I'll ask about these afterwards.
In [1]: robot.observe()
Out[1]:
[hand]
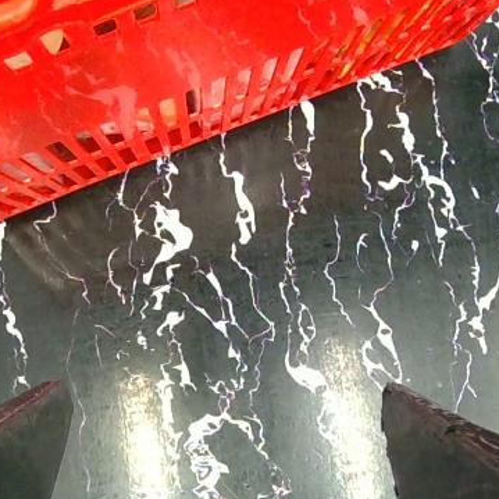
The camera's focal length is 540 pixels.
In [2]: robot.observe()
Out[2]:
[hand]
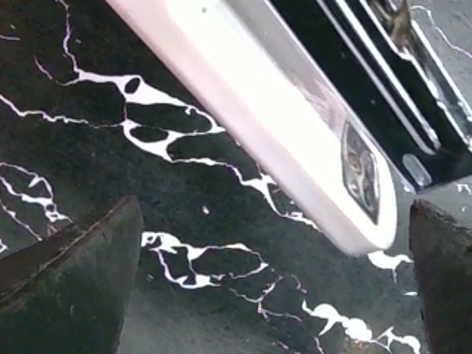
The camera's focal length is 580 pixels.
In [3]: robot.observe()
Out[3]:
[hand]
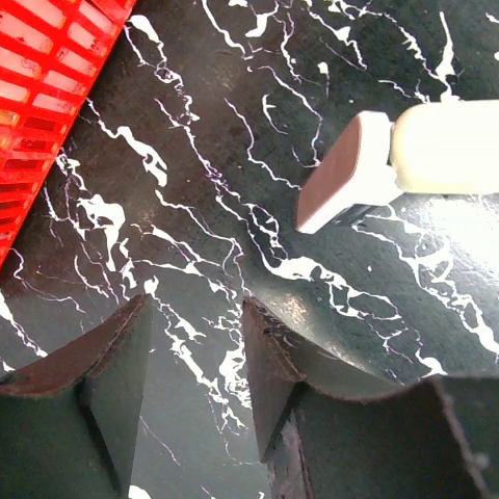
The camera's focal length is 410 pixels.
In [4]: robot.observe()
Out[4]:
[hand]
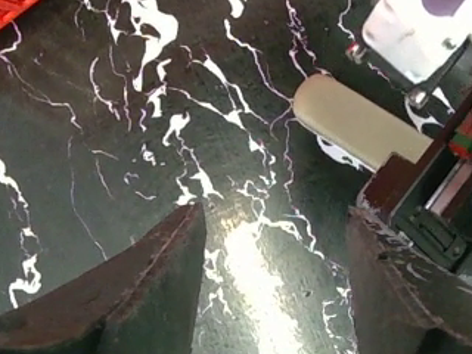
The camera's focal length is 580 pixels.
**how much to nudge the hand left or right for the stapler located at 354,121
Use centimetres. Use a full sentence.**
The lateral offset of the stapler located at 354,121 from the gripper fingertips is 4.0 cm to the right.

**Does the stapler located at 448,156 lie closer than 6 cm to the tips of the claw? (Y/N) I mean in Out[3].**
N

